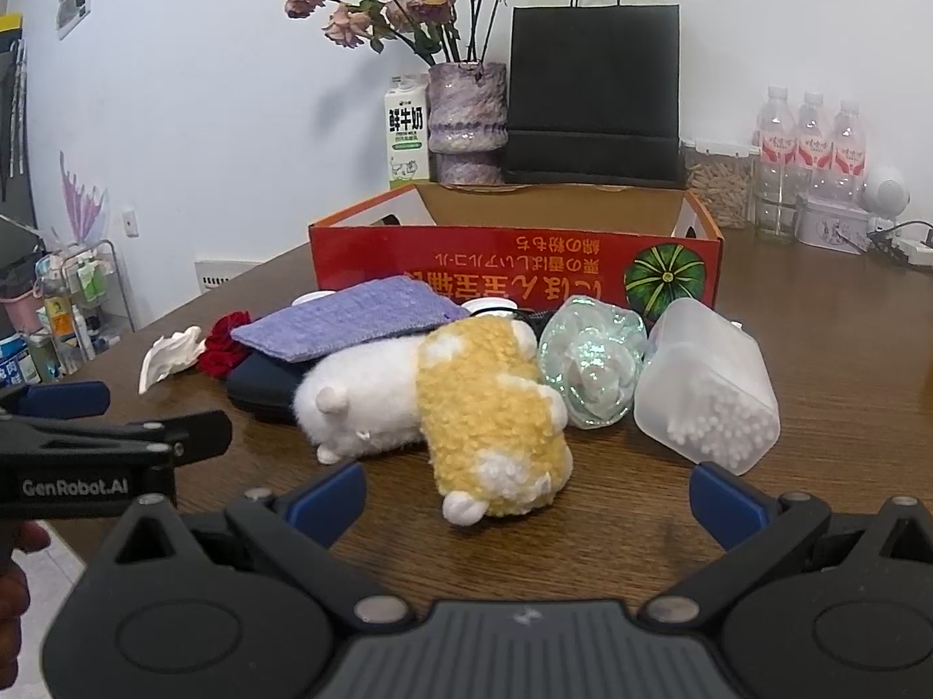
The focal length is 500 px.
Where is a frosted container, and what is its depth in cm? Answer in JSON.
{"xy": [704, 393], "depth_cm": 20.8}
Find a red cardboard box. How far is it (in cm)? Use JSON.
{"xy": [637, 248], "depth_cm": 34.4}
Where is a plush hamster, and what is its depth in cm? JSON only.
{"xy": [492, 426], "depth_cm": 19.2}
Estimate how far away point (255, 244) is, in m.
1.091
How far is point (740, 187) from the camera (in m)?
0.641
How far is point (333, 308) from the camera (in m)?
0.316
